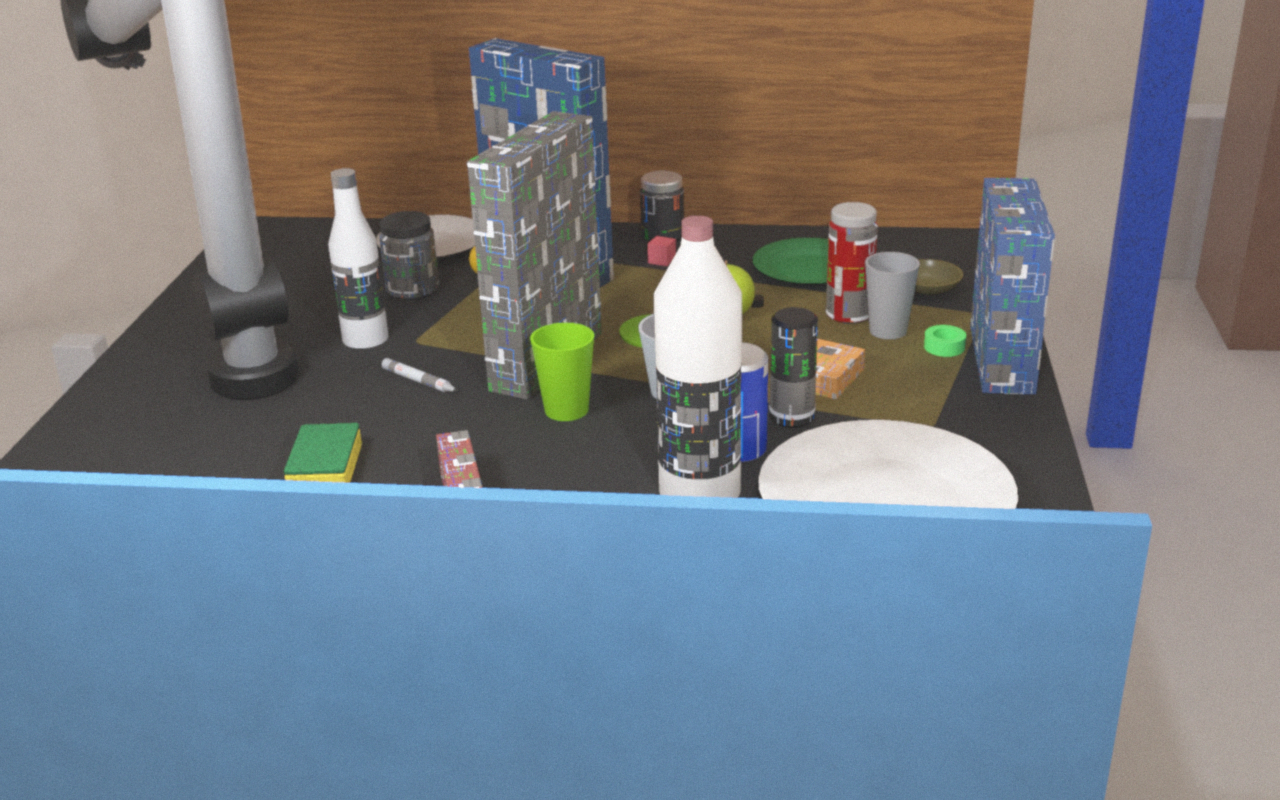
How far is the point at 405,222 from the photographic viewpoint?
196.5 centimetres

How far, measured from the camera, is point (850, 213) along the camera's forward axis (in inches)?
71.96

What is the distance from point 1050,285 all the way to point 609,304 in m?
2.371

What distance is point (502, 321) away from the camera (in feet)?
5.564

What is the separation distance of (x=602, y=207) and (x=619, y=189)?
1.123 ft

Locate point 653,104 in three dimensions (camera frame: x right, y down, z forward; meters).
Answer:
(0.021, -0.461, 2.225)

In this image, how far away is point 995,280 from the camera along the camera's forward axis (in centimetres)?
164.4

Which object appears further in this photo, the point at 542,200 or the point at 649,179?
the point at 649,179

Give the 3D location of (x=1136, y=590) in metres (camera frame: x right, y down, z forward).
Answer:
(0.460, 0.176, 1.322)

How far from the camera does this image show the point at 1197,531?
294.0 cm

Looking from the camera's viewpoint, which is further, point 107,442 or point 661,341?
point 107,442

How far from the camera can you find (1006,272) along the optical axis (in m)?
1.638

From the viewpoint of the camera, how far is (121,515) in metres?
1.417

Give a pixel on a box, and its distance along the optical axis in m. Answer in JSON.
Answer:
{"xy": [534, 242], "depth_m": 1.675}

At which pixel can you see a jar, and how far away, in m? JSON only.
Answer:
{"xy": [850, 261], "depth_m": 1.841}

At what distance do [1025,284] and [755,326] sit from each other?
0.385 m

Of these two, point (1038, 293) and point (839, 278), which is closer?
point (1038, 293)

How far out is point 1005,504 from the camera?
147.2 cm

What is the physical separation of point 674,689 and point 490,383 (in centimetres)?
48.9
